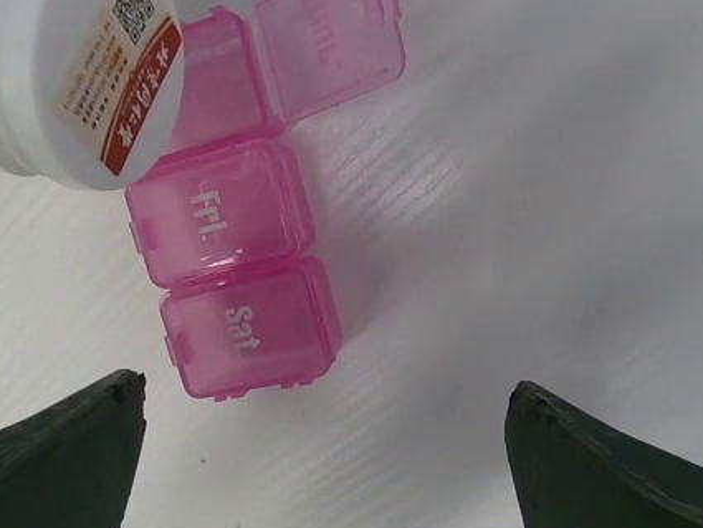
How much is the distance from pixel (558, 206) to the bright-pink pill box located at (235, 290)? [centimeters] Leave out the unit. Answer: 7.9
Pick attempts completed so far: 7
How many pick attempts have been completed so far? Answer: 7 pick attempts
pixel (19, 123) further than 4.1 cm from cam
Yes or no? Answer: yes
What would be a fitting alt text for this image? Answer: A pink weekly pill organizer and a white labelled container seen from above between dark gripper fingers.
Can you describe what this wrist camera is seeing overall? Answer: A translucent pink pill organizer lies on a pale surface, with one of its lids flipped open. A white container with a printed label partly covers it at the upper left. Two dark gripper fingers reach in from the bottom corners.
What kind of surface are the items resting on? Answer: They are on a whitish, smooth-looking surface with a faint streaky grain.
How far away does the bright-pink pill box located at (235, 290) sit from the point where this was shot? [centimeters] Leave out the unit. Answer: 15.0
